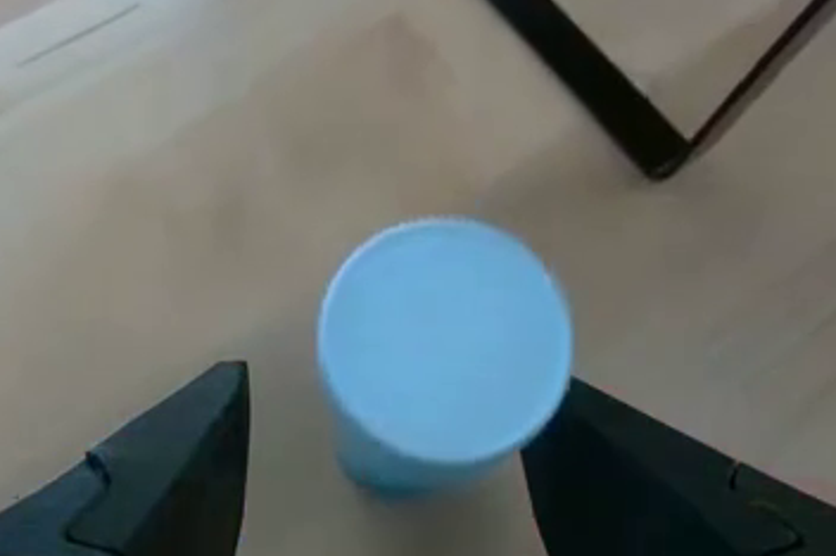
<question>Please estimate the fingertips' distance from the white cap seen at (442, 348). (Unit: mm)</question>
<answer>Around 33mm.</answer>
